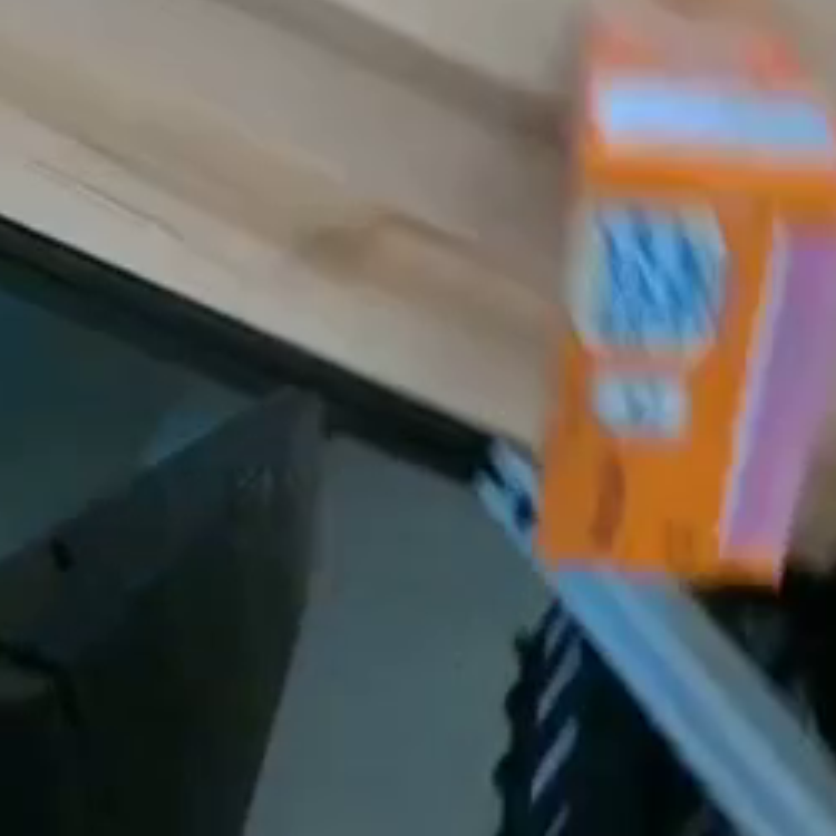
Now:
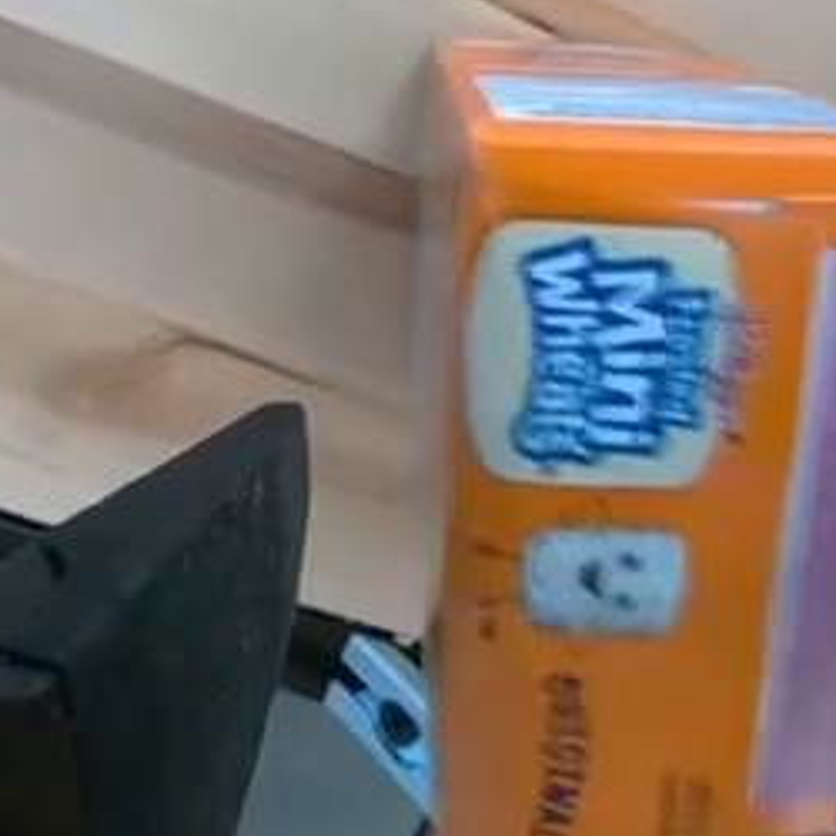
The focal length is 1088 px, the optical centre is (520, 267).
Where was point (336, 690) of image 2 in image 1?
[485, 482]
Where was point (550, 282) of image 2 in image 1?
[617, 230]
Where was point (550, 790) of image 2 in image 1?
[608, 513]
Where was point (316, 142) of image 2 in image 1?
[500, 81]
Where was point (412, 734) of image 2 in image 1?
[538, 523]
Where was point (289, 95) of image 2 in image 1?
[483, 45]
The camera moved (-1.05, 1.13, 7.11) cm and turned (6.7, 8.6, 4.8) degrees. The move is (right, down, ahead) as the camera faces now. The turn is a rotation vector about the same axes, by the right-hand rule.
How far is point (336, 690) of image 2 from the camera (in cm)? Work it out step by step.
Same point in image 1: (485, 482)
Lens distortion: small
Corrected for the turn = (485, 482) rotated by (-6.7, -8.6, -4.8) degrees = (340, 632)
Shift in y = 632 - 690 = -58 px
Pixels from centre = 632 - 267 = 365 px
Depth = (focal length * move down - pixels from centre * move ahead) / shift = (1088 * 1.13 - 365 * 7.11) / (-58) = (1229.44 - 2595.15) / (-58) = -1365.71 / (-58) = 23.5 cm
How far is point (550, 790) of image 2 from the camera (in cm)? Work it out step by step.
Same point in image 1: (608, 513)
Lens distortion: small
Corrected for the turn = (608, 513) rotated by (-6.7, -8.6, -4.8) degrees = (471, 649)
Shift in y = 649 - 790 = -141 px
Pixels from centre = 649 - 267 = 382 px
Depth = (focal length * move down - pixels from centre * move ahead) / shift = (1088 * 1.13 - 382 * 7.11) / (-141) = (1229.44 - 2716.02) / (-141) = -1486.58 / (-141) = 10.5 cm
